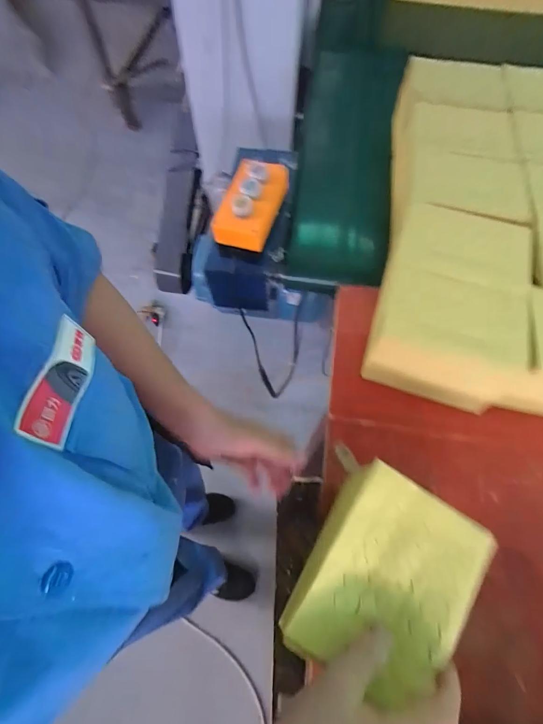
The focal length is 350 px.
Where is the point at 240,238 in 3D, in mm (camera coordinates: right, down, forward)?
(-43, -174, 494)

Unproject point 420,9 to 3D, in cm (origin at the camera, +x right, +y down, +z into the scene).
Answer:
(40.6, -96.3, 95.8)

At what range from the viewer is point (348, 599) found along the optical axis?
289 mm

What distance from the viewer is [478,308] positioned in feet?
1.37

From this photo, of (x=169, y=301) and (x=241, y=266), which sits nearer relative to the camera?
(x=241, y=266)

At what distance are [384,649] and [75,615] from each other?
0.22 meters

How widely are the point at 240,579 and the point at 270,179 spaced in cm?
111.4

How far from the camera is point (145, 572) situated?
226mm

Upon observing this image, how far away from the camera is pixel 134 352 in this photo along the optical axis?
39.0 cm

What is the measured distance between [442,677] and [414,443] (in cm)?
23.9

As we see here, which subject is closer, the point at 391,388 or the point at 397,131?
the point at 391,388

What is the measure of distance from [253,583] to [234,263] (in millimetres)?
1002

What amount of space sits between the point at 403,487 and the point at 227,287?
40.4 cm

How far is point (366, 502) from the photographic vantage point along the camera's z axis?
1.036 feet

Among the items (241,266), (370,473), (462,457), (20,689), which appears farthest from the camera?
(241,266)

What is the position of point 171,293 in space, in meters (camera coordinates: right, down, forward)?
(-0.370, -0.255, 1.299)

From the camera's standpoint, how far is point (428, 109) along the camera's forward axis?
591 mm

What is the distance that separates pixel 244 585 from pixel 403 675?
95.5 cm

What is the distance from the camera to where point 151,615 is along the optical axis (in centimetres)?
64.5

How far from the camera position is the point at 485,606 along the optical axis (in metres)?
0.38

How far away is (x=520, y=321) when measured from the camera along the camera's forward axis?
0.40 meters

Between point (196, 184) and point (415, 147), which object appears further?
point (196, 184)

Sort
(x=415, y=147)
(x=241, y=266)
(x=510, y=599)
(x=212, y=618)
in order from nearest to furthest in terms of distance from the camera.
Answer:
(x=510, y=599), (x=241, y=266), (x=415, y=147), (x=212, y=618)
